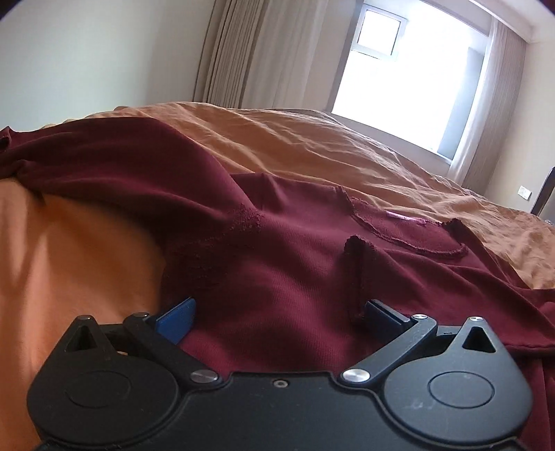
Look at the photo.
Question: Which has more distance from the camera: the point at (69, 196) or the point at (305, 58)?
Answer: The point at (305, 58)

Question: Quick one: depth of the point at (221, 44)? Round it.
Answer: About 7 ft

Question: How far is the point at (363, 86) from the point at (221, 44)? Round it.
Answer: About 5 ft

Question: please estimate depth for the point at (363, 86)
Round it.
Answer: About 8 ft

